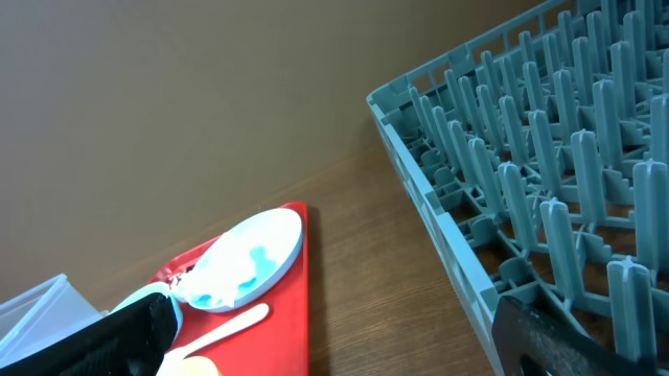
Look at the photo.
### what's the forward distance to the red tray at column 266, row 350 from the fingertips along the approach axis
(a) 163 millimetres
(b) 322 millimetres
a

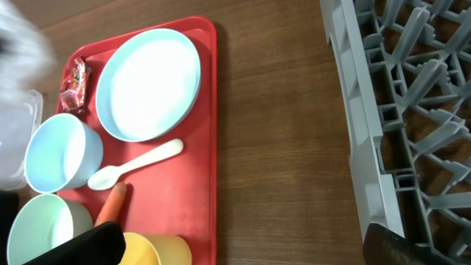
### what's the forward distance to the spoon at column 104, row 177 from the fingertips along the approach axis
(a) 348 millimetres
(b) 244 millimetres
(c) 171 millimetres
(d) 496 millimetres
b

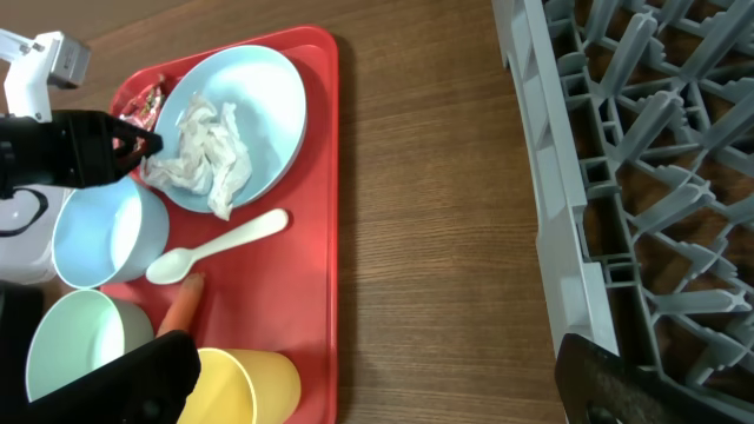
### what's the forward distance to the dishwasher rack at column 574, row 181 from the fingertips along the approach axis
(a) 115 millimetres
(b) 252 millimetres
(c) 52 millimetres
a

